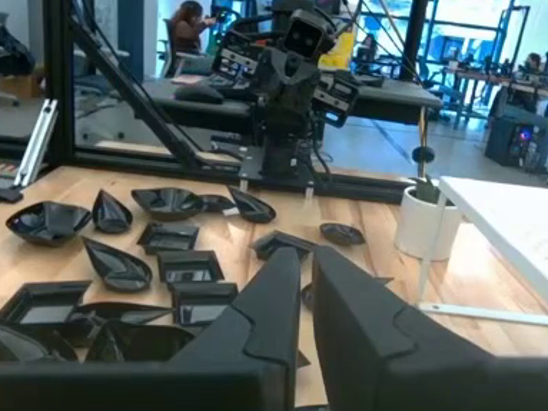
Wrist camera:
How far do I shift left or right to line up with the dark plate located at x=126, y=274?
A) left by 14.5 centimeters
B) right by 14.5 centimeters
A

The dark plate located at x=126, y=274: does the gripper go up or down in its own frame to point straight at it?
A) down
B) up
A

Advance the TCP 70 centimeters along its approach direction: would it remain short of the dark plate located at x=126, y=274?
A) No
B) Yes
A

